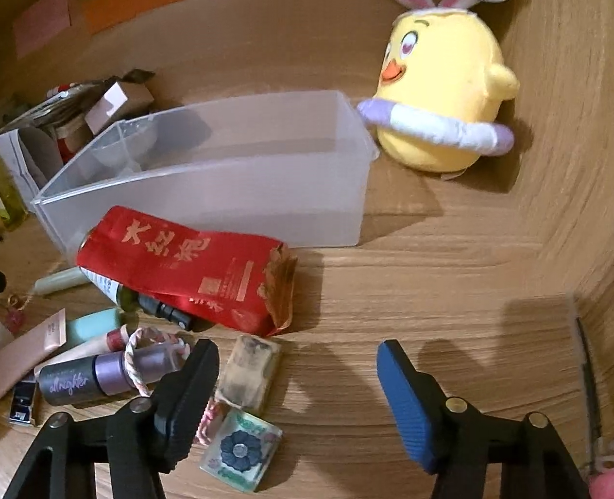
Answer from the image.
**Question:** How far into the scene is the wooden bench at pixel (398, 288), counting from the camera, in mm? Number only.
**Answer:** 184

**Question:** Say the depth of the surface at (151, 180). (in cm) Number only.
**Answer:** 16.5

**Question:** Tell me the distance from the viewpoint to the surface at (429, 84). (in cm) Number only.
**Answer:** 20.7

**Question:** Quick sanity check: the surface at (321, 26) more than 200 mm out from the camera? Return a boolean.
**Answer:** True

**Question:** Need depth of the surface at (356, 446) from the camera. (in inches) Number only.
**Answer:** 4.6

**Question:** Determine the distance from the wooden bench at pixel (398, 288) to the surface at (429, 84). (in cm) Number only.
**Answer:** 17.0

